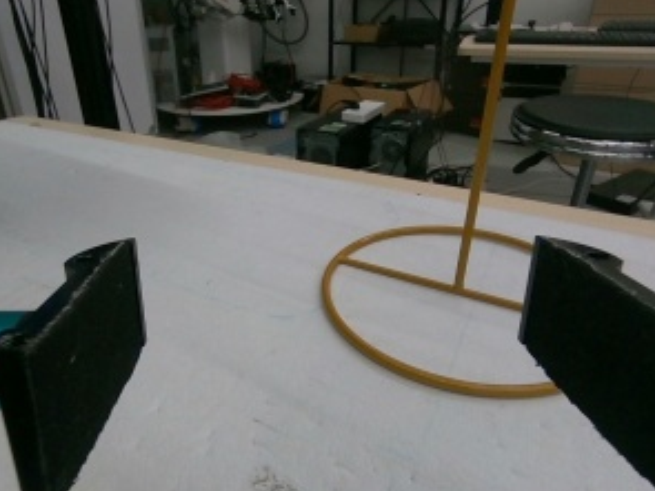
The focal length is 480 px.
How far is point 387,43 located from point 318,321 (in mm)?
3010

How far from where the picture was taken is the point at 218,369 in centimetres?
22.5

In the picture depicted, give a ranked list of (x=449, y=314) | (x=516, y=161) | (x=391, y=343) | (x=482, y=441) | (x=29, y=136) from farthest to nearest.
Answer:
1. (x=516, y=161)
2. (x=29, y=136)
3. (x=449, y=314)
4. (x=391, y=343)
5. (x=482, y=441)

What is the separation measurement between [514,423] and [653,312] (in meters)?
0.148

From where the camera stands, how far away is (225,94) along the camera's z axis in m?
2.879

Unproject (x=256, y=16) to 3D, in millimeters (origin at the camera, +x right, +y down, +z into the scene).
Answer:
(-441, -1412, 2942)

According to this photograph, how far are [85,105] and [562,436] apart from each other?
1476 millimetres

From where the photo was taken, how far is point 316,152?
1.641 m

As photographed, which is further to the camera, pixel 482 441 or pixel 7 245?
pixel 7 245

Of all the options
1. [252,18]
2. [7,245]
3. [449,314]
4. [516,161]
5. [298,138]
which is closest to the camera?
[449,314]

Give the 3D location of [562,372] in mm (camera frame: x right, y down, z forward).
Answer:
(43, 23, 94)

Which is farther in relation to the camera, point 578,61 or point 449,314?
point 578,61

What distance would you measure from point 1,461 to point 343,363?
0.485ft

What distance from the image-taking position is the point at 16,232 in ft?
1.134

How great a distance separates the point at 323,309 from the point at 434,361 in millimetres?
66

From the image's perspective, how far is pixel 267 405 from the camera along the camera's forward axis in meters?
0.207

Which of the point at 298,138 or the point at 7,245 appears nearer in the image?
the point at 7,245

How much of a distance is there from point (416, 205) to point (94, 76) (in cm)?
124.1

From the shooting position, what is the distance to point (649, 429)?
0.073 m

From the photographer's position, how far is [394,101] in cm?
251.4

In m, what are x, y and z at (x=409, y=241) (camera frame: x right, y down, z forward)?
(0.056, -0.003, 0.340)

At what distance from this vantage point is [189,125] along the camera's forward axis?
280.3cm

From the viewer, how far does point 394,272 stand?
299 millimetres
